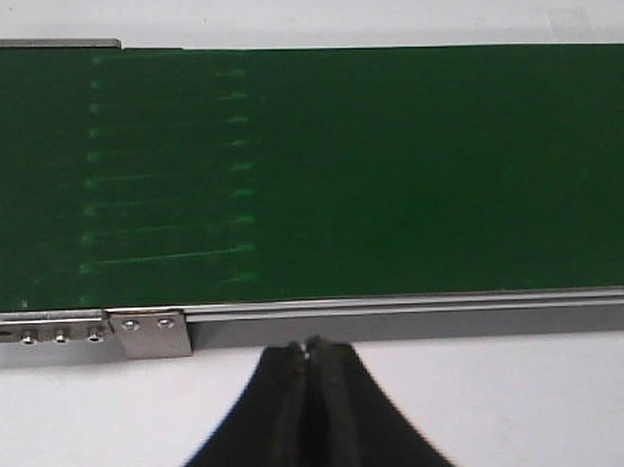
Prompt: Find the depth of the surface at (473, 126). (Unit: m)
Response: 0.370 m.

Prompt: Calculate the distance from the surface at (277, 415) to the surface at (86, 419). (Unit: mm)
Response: 290 mm.

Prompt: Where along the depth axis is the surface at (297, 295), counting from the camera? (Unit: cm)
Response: 31.9 cm.

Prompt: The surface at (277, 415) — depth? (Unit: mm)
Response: 95 mm.

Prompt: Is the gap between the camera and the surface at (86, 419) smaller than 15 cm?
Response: No.

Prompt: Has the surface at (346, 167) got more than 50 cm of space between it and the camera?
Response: No.

